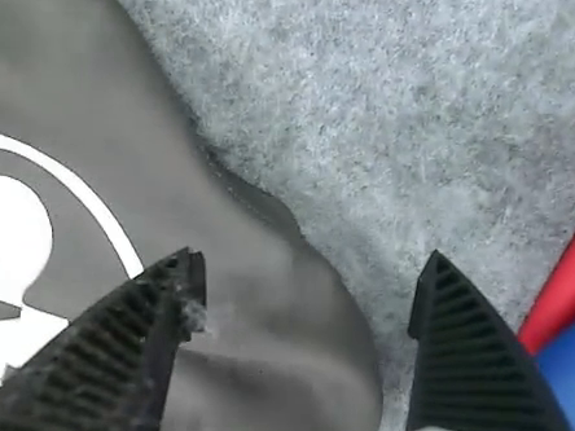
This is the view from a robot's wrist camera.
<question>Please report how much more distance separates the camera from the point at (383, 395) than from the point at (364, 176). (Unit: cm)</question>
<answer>Approx. 3.2 cm</answer>
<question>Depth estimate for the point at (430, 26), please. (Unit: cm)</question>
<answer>Approx. 17.2 cm</answer>
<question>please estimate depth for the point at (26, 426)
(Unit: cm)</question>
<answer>Approx. 8.2 cm</answer>
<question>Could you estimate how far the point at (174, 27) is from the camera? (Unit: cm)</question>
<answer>Approx. 16.8 cm</answer>
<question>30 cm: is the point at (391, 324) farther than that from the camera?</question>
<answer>Nope</answer>
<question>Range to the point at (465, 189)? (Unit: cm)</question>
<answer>Approx. 19.2 cm</answer>
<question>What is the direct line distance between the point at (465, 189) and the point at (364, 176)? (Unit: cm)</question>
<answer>Approx. 3.2 cm</answer>
